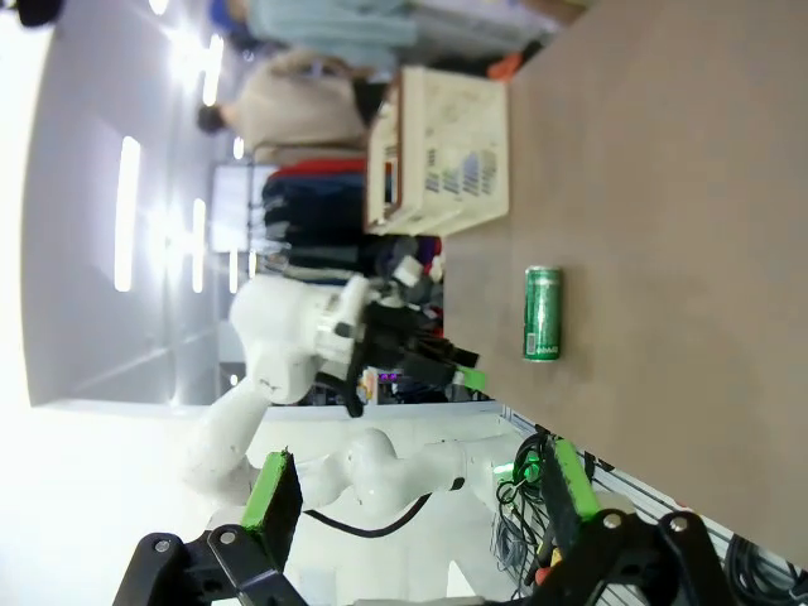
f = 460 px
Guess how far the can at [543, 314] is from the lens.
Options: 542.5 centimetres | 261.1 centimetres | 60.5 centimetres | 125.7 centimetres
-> 60.5 centimetres
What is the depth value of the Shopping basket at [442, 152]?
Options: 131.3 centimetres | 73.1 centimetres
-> 73.1 centimetres
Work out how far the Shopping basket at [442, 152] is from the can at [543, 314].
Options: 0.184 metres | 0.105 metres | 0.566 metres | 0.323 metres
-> 0.323 metres
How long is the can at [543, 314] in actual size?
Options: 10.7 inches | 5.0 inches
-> 5.0 inches
